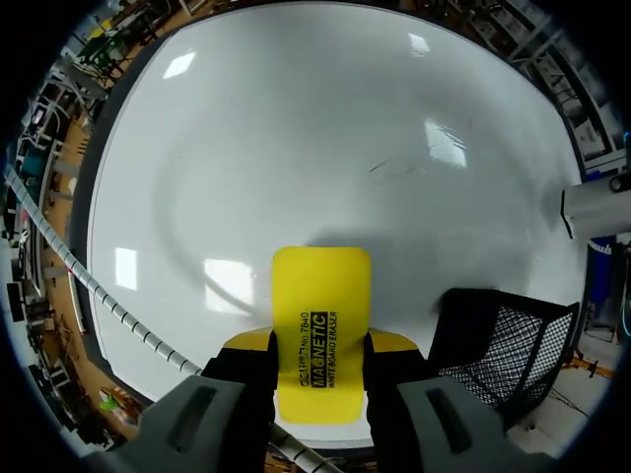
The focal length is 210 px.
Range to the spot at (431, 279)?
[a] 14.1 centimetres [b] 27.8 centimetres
[a] 14.1 centimetres
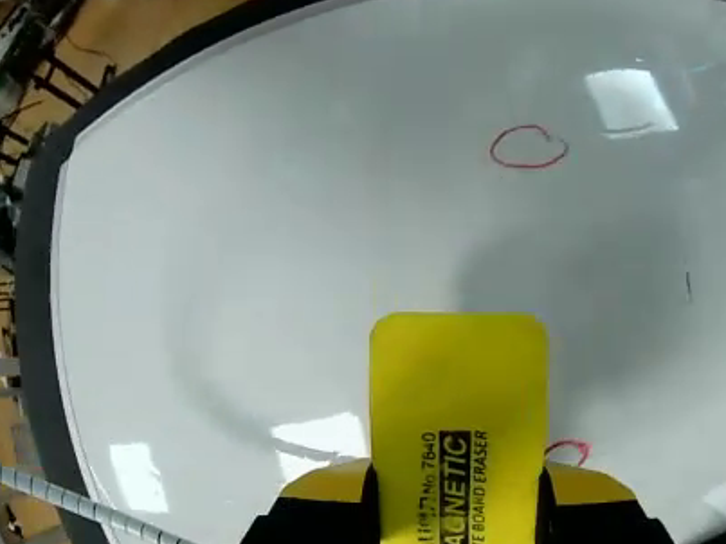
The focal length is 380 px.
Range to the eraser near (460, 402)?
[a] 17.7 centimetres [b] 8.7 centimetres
[b] 8.7 centimetres
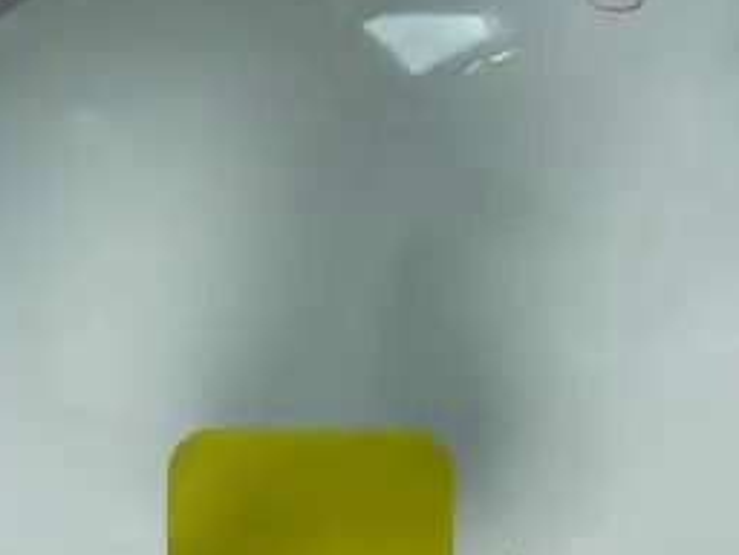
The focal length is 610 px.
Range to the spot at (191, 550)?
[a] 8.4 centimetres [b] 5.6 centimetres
[a] 8.4 centimetres
